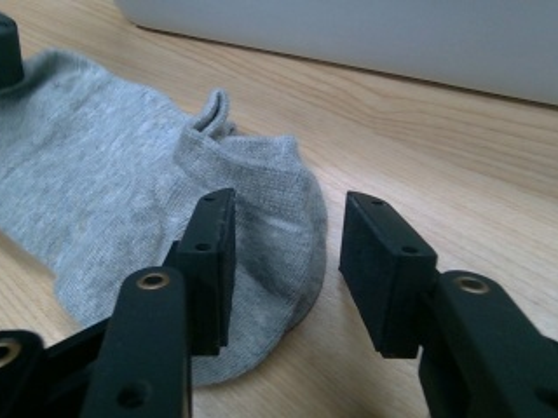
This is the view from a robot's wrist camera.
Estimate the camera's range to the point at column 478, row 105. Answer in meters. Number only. 0.141
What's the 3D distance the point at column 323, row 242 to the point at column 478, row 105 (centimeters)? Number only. 8.6
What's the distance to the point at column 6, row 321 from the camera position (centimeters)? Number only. 12.1
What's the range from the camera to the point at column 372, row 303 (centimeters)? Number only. 7.8
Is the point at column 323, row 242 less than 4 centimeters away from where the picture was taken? Nope
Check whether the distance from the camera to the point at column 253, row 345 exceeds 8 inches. Nope
